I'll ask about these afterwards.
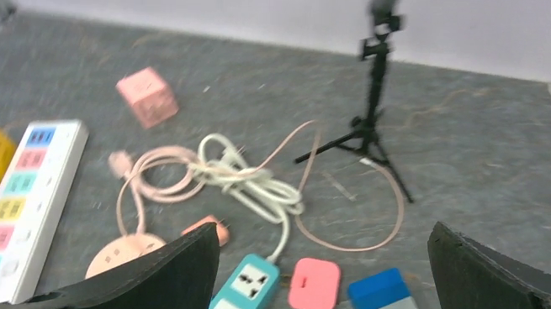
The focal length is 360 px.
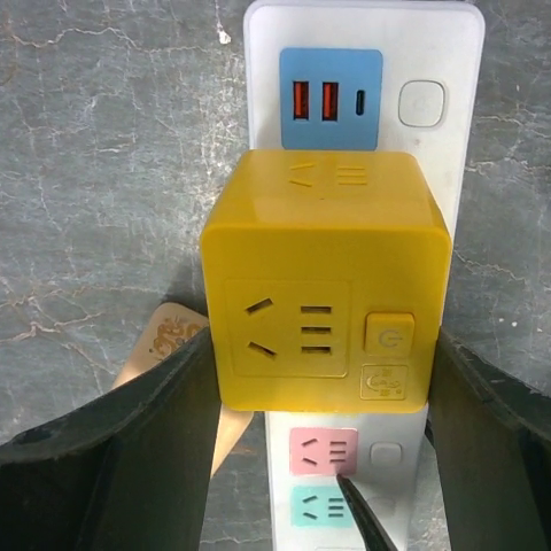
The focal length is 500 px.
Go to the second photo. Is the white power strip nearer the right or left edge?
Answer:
Right
